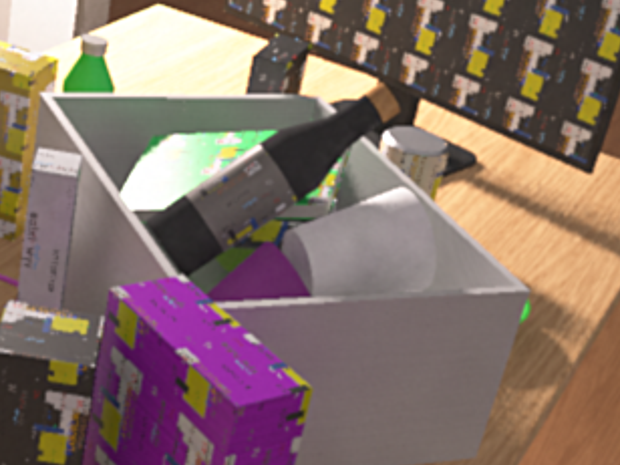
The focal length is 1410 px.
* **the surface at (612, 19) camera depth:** 1.61 meters
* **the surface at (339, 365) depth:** 1.11 meters
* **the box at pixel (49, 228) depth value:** 1.17 meters
